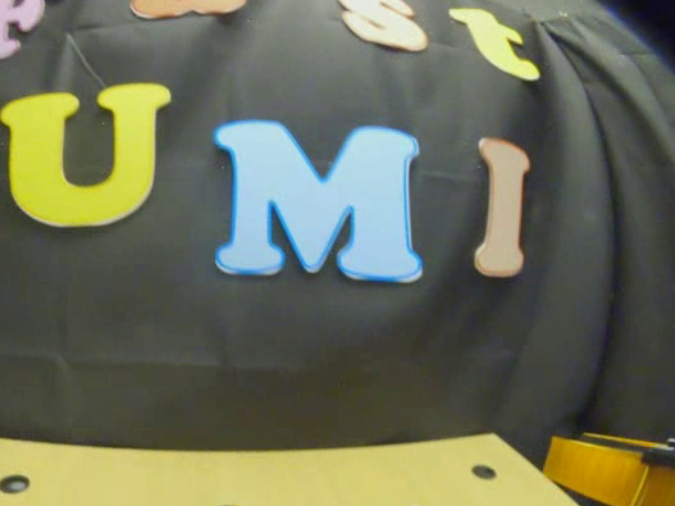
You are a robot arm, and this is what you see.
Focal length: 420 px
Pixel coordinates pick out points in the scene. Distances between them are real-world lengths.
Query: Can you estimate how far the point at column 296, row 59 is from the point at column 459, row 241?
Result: approx 0.595 m
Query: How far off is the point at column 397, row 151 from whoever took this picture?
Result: Its depth is about 0.939 m.
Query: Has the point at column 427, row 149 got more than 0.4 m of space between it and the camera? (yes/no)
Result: yes
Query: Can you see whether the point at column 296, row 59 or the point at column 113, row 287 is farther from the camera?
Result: My answer is the point at column 296, row 59.
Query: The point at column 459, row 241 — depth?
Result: Depth: 0.980 m.
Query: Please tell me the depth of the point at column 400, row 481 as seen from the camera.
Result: 0.755 m.
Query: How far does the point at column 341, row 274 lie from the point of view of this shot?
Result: 0.870 m, roughly.
